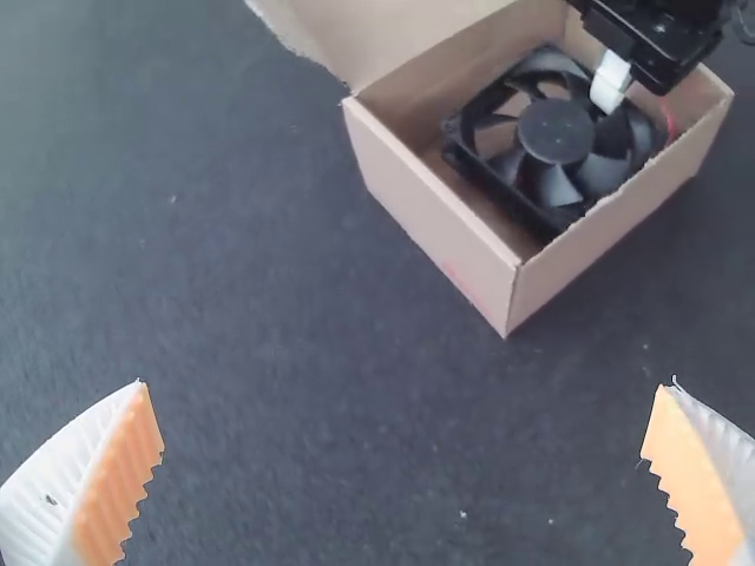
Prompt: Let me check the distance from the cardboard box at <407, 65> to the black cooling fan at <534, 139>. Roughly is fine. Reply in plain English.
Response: About 8 cm apart.

